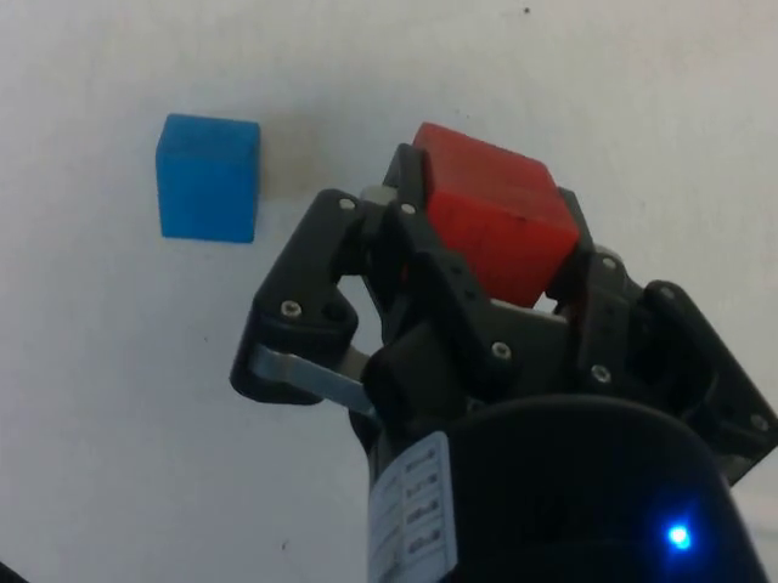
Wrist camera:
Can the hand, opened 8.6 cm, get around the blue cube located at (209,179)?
Yes.
